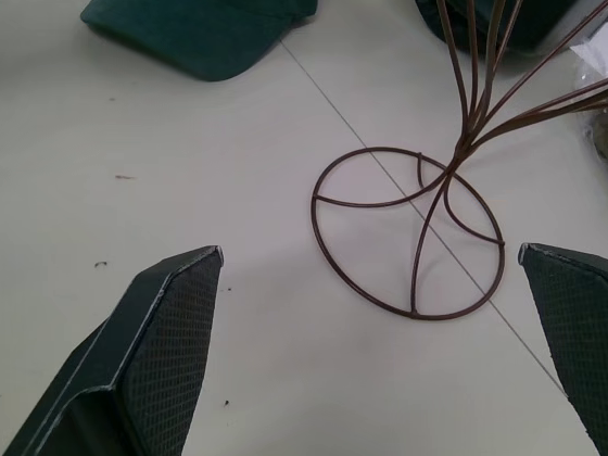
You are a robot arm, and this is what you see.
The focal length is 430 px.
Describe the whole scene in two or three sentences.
A brown wire stand with a round base sits on a pale surface marked by a thin dark line and a few small specks. Dark green items lie along the top edge, and part of something in clear plastic shows at the right. Dark textured gripper fingers reach in from the lower left and right.
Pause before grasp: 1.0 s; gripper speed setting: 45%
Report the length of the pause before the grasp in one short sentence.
The pause before the grasp is 1.0 s.
How far into the scene is the hat stand located at (406, 231), counting from the camera, in mm? No need to be exact. Reply in plain English.
The distance between the lens and the hat stand located at (406, 231) is 321 mm.
How much farther from the viewer is the point at (291, 39) than the point at (185, 400), in mm? No need to be exact. Reply in plain English.
Measured from the camera, the point at (291, 39) sits behind the point at (185, 400) by 345 mm.
How far does the point at (137, 446) lie from the point of view of this shot, in mm? No need to be exact. Reply in plain English.
The estimated depth of the point at (137, 446) from the camera is 62 mm.
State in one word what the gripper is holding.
Nothing
What's the as-the-crow-flies distance from the point at (397, 216) to the hat stand located at (406, 231), in mm? No need to be exact. Reply in plain English.
The distance of the point at (397, 216) from the hat stand located at (406, 231) is about 14 mm.
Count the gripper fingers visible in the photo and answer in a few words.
Two gripper fingers
